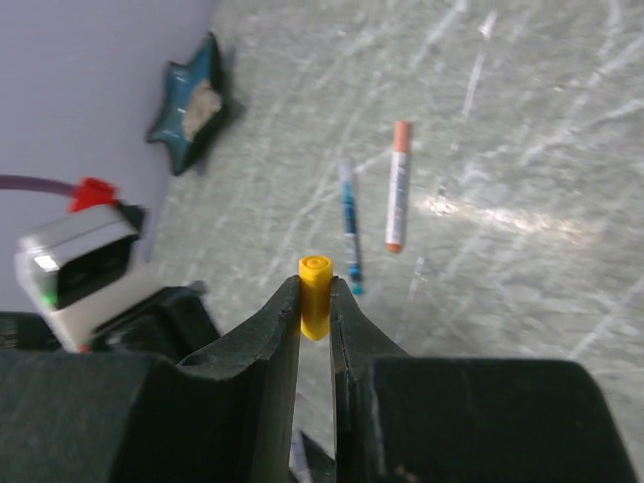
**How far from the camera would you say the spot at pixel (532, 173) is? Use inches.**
Around 11.6 in

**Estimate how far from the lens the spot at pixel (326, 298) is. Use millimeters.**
Around 145 mm

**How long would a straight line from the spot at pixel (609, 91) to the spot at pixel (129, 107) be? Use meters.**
Around 0.652 m

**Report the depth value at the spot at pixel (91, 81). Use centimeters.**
Around 59.9 cm

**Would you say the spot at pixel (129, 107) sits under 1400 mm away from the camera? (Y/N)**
Y

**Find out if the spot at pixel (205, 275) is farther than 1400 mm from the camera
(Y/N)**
N

